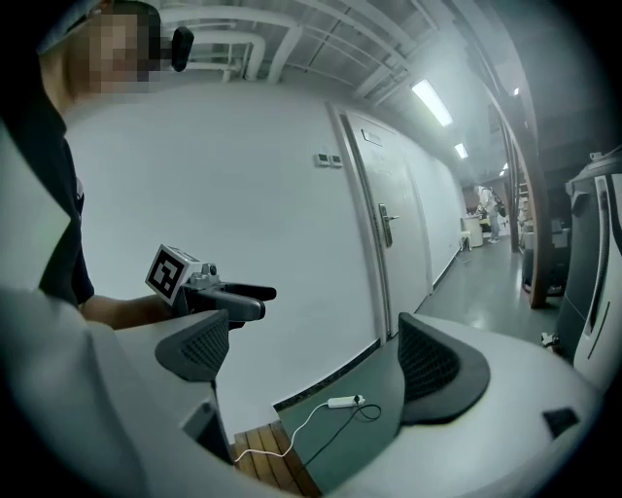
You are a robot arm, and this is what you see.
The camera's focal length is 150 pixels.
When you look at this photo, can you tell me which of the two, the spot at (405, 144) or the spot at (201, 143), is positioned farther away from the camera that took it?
The spot at (405, 144)
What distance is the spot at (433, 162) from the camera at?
212.2 cm
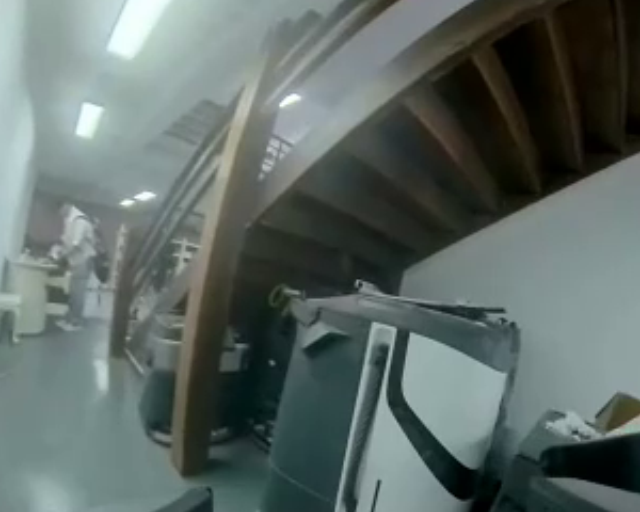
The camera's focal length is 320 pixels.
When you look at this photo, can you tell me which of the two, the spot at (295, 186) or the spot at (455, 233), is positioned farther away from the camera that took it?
The spot at (455, 233)
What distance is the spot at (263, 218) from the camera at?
153.4 cm
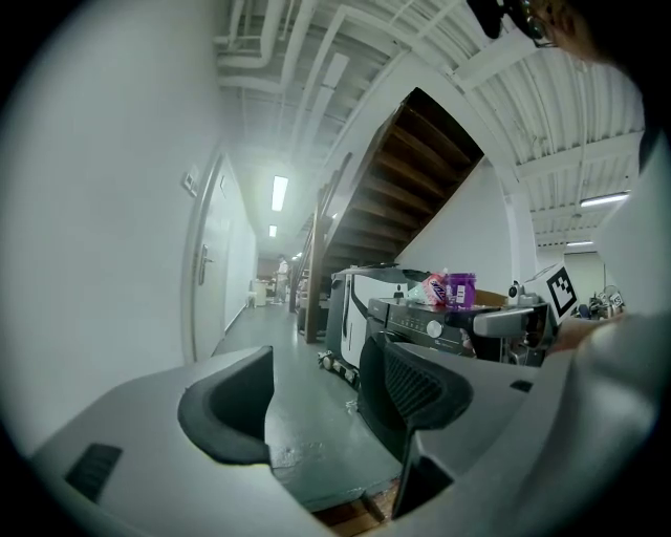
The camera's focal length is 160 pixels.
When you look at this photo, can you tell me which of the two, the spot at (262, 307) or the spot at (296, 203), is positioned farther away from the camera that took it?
The spot at (262, 307)
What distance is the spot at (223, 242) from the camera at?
167.5 cm
